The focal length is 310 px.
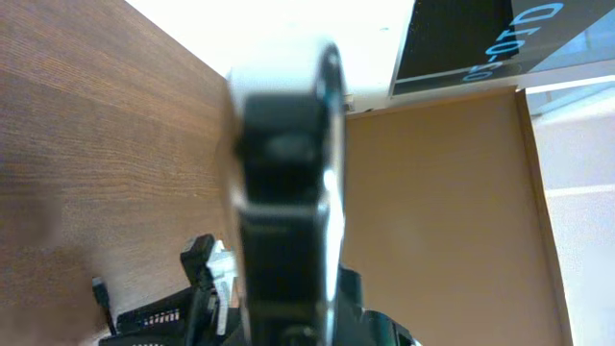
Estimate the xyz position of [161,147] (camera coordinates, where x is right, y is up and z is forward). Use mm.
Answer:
(-202, 36, 428)

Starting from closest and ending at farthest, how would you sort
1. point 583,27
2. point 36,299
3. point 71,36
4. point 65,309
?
point 36,299 → point 65,309 → point 71,36 → point 583,27

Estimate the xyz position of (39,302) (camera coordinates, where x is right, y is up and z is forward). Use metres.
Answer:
(-0.218, -0.104, 0.251)

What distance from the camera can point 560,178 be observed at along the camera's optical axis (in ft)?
4.842

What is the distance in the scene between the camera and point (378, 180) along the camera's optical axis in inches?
41.26

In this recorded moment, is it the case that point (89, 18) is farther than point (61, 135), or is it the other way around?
point (89, 18)

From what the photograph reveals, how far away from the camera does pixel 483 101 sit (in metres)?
1.013

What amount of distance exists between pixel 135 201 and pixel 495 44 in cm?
76.7

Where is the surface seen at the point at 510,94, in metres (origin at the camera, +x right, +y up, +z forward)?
(0.651, 0.255, 0.996)

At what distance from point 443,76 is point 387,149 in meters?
0.305

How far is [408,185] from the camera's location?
1.023 m

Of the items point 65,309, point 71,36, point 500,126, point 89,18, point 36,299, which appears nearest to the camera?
point 36,299

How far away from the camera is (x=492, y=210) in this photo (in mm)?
959

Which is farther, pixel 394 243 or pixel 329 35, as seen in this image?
pixel 394 243

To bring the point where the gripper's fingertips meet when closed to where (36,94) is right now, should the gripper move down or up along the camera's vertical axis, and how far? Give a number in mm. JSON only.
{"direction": "up", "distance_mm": 103}

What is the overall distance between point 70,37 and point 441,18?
1.818 feet

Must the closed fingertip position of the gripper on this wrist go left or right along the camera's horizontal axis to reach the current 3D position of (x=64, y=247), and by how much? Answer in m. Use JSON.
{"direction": "left", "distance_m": 0.217}

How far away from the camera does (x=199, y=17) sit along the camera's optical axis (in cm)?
44.3

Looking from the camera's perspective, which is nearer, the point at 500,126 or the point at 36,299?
the point at 36,299

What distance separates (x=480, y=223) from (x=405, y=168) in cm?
28.4

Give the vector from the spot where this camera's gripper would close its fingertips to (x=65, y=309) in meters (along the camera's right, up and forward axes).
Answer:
(-0.211, -0.085, 0.175)

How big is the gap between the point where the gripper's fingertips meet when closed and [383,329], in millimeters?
270

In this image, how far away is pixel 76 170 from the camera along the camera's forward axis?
0.298 meters

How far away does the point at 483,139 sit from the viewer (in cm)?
99.5

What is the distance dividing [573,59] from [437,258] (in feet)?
2.175

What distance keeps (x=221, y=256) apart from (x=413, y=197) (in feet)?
2.742

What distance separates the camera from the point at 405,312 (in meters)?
0.969
